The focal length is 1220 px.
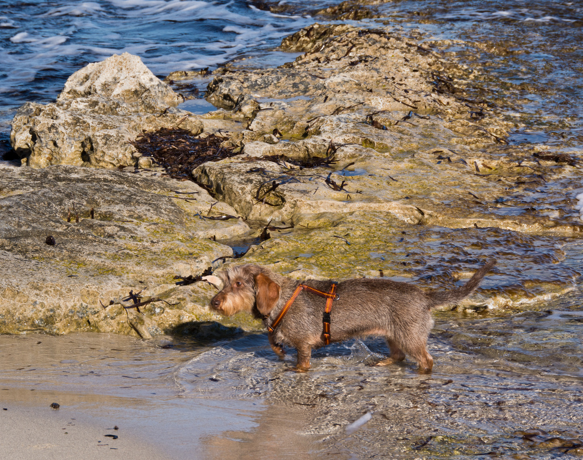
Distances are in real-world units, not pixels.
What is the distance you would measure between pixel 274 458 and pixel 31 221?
616 cm

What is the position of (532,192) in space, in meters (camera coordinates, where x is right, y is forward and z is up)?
(3.34, 16.90, 0.53)

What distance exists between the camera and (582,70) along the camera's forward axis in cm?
2835

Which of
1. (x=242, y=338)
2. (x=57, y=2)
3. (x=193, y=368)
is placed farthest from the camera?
(x=57, y=2)

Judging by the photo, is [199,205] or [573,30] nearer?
[199,205]

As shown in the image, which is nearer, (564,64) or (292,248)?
(292,248)

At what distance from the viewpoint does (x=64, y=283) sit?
10845 mm

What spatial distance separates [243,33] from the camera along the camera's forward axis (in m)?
39.2

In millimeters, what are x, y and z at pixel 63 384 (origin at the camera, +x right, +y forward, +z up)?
(-1670, 8896, -1132)

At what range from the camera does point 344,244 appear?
13413 mm

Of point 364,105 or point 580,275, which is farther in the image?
point 364,105

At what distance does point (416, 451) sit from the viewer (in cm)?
728

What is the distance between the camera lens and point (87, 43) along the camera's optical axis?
39.1m

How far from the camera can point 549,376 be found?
30.8ft

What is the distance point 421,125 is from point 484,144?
108cm

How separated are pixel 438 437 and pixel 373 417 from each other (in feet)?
2.46

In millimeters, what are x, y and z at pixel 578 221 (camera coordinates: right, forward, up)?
(3595, 15253, 109)

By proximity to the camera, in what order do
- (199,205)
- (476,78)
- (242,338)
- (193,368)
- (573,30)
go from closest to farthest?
(193,368) < (242,338) < (199,205) < (476,78) < (573,30)

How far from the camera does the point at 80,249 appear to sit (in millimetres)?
11936

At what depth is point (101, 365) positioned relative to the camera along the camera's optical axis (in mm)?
9694

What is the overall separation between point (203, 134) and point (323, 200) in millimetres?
4863

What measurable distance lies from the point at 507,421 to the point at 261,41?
29745 millimetres

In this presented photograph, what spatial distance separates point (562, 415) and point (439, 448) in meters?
1.12
